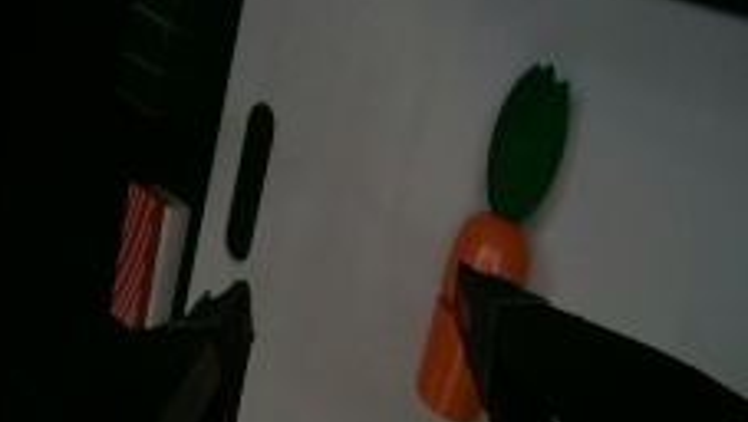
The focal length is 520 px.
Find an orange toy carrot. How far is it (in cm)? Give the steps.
Location: (528, 133)
Endpoints: (461, 230), (530, 253)
Apparent size = √((530 − 461)² + (253 − 230)²) = 73 px
Physical size ≈ 3.3 cm
Distance from the camera = focal length × physical size ÷ apparent size = 520 × 3.3 ÷ 73 = 23.5 cm
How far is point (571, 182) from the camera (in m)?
0.243
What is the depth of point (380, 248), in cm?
29.0
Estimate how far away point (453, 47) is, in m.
0.267
